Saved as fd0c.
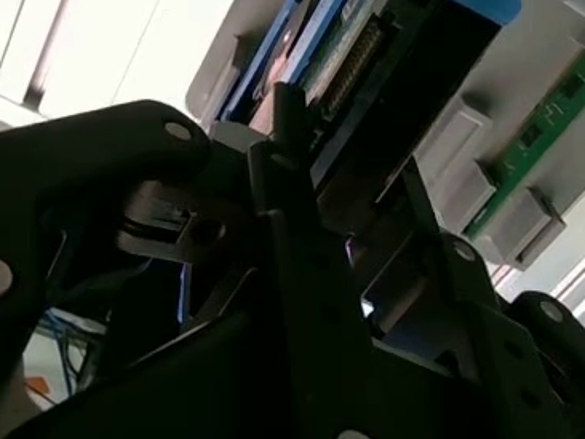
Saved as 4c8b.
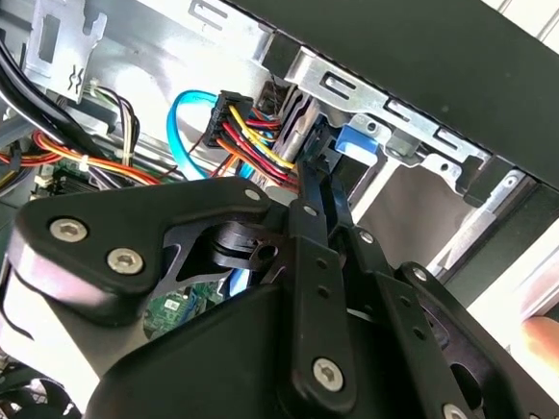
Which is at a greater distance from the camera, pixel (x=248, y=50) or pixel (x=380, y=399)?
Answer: pixel (x=248, y=50)
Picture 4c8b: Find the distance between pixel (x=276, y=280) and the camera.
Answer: 9.5 cm
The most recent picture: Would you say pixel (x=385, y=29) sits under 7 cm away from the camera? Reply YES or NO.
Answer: NO
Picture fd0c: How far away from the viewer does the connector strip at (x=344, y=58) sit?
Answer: 13.8 cm
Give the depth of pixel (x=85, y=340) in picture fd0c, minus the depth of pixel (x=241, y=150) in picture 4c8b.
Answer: 111.0 cm
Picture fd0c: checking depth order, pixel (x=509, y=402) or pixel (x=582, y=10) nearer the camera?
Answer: pixel (x=509, y=402)
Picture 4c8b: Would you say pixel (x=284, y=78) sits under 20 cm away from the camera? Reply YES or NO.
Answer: YES
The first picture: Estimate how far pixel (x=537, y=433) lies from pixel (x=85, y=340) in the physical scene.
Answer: 129.0 cm
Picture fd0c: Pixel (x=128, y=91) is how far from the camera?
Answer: 31.3 cm
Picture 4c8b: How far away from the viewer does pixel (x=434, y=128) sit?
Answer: 13.5 cm
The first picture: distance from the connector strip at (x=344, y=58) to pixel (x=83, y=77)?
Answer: 20.8 cm
